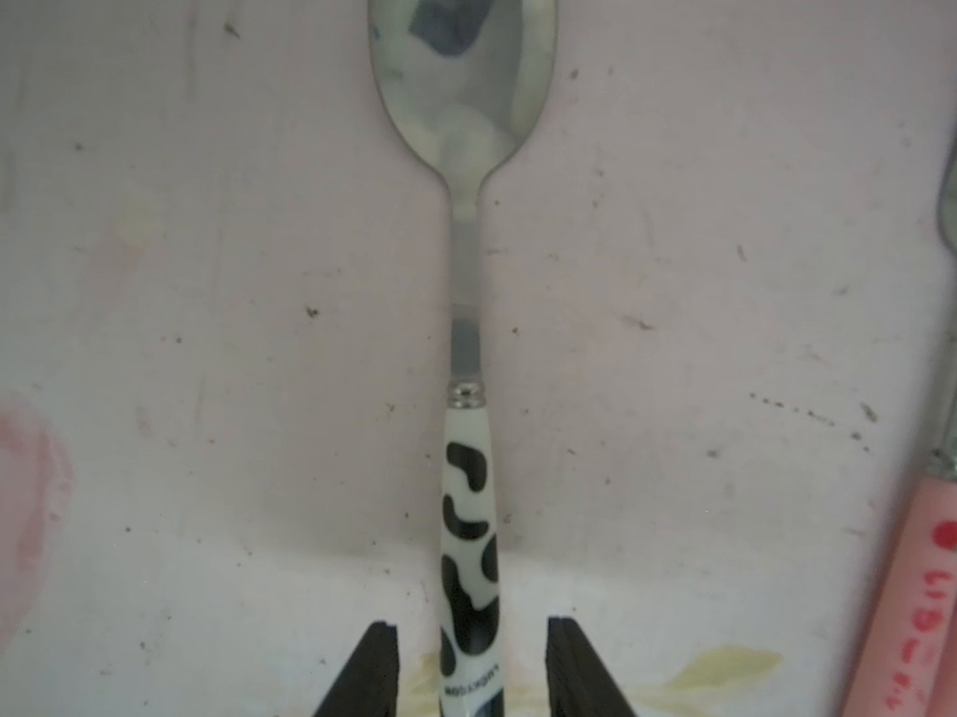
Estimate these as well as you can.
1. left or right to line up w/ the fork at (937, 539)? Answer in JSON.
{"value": "right"}
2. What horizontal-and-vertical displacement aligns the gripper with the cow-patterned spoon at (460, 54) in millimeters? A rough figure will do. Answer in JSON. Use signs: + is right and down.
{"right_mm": -3, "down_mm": -105}
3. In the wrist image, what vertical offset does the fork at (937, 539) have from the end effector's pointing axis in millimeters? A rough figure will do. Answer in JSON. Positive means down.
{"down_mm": -13}
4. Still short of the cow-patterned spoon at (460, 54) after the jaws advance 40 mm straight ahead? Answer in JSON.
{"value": true}
